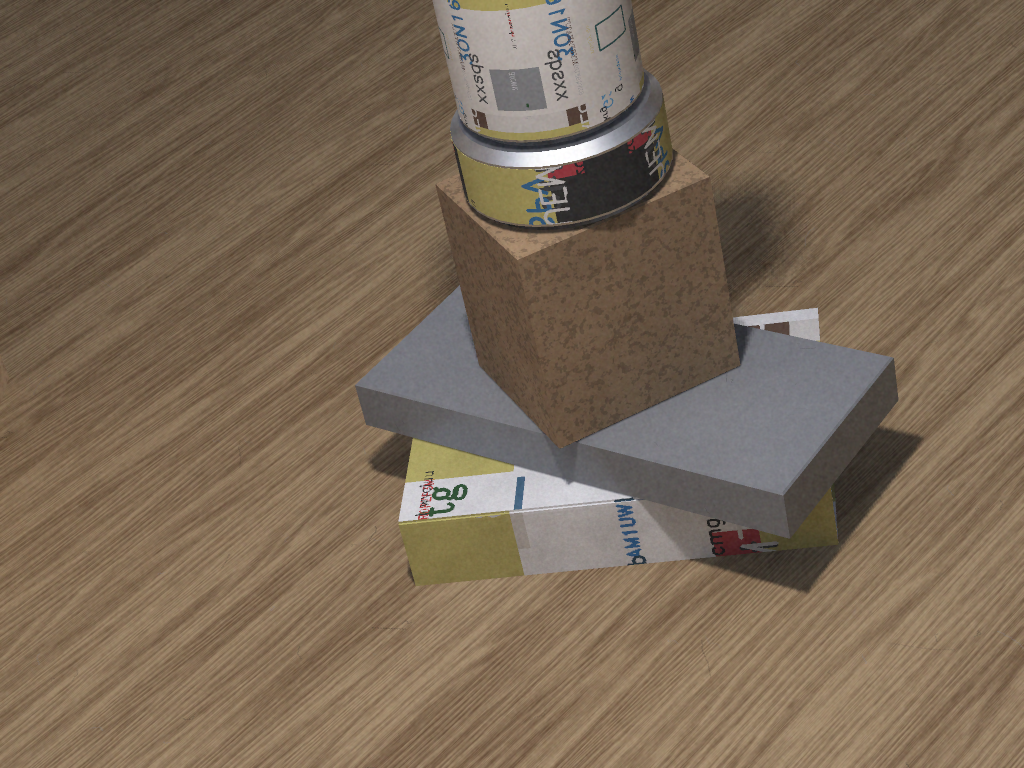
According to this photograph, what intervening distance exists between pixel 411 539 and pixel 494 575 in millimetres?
39

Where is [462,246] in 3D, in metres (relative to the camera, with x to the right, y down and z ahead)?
(-0.020, -0.056, 0.928)

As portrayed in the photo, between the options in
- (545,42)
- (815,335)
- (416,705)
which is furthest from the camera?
(815,335)

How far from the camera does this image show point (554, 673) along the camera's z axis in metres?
0.900

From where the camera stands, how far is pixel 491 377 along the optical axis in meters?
0.969

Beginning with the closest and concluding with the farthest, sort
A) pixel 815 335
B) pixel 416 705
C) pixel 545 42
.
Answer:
pixel 545 42, pixel 416 705, pixel 815 335

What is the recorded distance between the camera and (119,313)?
1.187 m

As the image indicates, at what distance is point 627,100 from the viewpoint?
0.863m

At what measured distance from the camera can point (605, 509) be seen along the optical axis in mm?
928

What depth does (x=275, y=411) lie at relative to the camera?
1086 millimetres

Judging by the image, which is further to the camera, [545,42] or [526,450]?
[526,450]

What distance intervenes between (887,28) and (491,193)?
47.7 centimetres

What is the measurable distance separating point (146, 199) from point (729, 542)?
19.21 inches

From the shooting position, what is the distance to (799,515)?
887 millimetres

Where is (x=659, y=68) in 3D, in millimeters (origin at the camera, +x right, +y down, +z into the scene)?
(84, -180, 1293)

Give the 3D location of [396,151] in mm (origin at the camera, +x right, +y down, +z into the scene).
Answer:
(-65, -131, 1272)

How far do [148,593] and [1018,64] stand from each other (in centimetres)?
55.5

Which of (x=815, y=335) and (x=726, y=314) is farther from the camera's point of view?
(x=815, y=335)

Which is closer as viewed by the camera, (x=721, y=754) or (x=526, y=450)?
(x=721, y=754)

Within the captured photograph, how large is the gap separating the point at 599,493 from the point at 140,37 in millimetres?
654

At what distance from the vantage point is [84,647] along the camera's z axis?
38.14 inches

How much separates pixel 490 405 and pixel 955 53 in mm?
427

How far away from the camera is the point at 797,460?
886 millimetres
